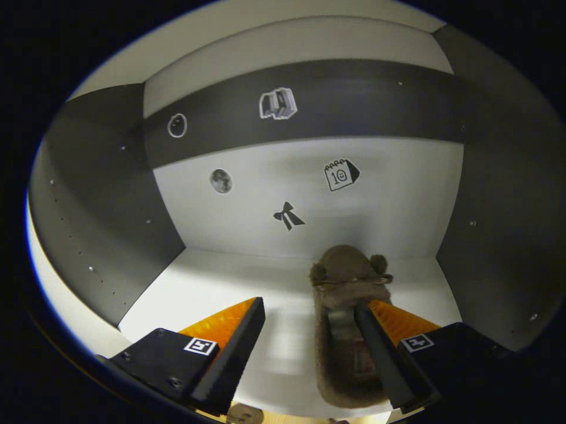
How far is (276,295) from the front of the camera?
0.780 feet

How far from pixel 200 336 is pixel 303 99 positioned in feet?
0.86

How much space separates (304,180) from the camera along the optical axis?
0.769ft

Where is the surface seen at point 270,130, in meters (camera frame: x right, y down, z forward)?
(-0.018, -0.114, 0.212)

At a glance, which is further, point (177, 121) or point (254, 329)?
point (177, 121)

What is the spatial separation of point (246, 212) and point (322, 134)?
0.17 metres

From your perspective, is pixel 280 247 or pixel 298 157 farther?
pixel 280 247

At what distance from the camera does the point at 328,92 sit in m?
0.17

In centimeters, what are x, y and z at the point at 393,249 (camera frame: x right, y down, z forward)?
(17.0, 6.6, 24.9)

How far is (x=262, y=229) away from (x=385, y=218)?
0.604 feet

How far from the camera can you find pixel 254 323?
0.379 ft

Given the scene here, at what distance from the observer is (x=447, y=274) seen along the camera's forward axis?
181 mm

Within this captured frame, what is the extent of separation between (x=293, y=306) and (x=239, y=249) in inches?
6.40

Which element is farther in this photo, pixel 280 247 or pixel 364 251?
pixel 280 247

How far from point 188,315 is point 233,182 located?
0.770 ft

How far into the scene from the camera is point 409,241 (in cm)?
23.4

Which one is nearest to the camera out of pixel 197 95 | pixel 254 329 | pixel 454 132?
pixel 254 329

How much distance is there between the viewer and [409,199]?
0.671ft

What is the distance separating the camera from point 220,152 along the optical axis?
244 millimetres

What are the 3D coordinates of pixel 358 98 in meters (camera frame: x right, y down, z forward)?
(0.080, -0.148, 0.164)

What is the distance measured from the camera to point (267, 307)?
220 millimetres

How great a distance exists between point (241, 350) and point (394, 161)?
0.25 m

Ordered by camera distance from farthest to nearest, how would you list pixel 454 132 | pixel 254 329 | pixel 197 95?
pixel 197 95 > pixel 454 132 > pixel 254 329
